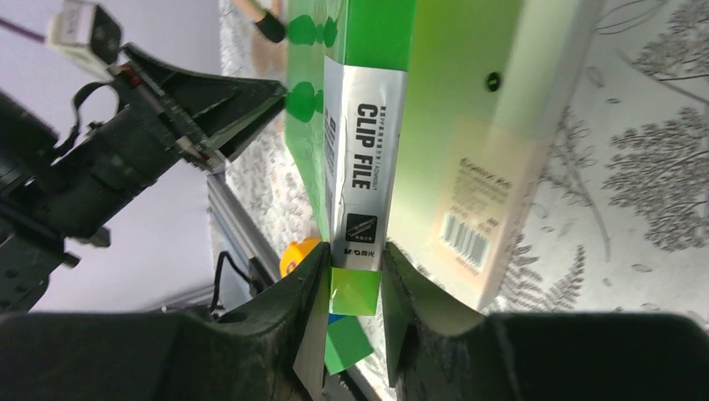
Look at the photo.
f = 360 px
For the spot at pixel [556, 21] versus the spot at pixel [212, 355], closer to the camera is the spot at pixel [212, 355].
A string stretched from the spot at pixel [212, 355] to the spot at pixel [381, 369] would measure 11.8 in.
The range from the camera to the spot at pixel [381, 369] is 12.2 in.
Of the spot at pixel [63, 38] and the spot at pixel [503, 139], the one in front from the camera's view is the spot at pixel [503, 139].
